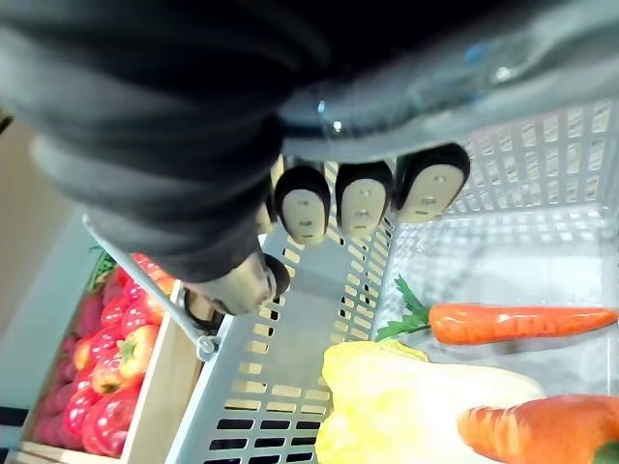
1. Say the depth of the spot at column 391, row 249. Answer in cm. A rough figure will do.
34cm
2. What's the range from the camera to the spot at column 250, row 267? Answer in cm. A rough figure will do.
9cm
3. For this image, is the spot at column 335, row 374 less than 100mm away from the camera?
nope
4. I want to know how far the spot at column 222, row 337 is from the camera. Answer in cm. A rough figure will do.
19cm
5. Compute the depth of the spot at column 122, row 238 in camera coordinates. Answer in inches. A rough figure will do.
3in
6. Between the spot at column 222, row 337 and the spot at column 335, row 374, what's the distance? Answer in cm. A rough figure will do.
9cm
